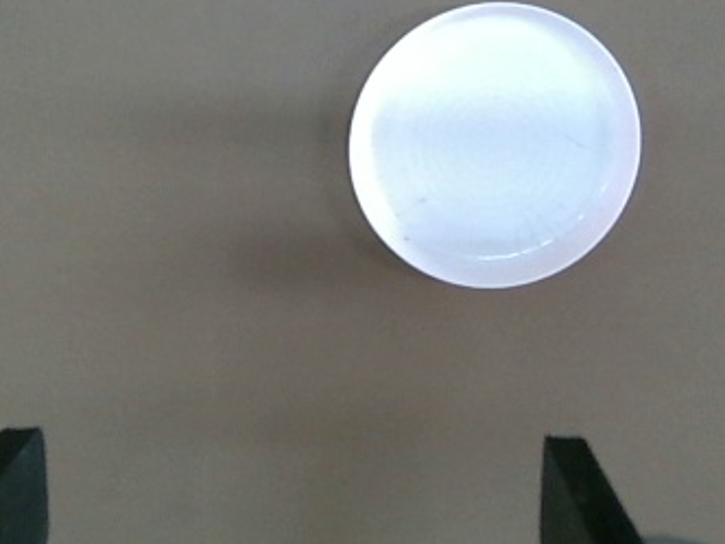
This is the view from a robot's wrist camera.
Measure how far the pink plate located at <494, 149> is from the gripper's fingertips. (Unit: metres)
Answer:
0.400 m
